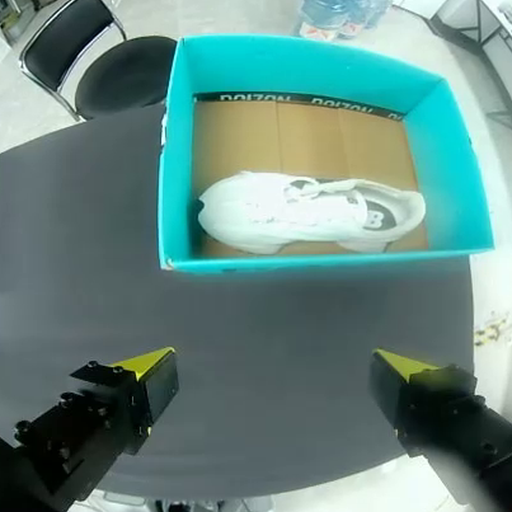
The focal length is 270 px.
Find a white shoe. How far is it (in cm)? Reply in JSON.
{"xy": [311, 208], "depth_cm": 29.9}
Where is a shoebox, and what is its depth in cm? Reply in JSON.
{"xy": [318, 261], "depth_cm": 23.2}
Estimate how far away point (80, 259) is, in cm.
33.6
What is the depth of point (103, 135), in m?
0.355
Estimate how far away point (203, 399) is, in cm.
35.1
